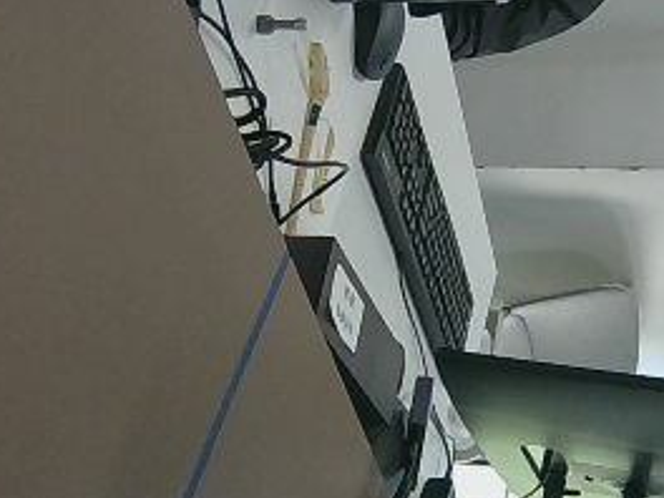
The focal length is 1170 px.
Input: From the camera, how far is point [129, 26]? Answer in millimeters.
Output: Looks like 603 mm.
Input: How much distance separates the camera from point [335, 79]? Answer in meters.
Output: Roughly 1.146 m from the viewpoint.
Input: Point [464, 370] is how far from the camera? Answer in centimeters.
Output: Around 102.4 cm.
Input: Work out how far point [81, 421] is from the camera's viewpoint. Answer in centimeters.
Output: 56.8 cm from the camera.
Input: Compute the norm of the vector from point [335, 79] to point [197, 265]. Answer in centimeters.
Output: Best guess: 51.0 cm.
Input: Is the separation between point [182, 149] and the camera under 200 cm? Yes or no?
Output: yes
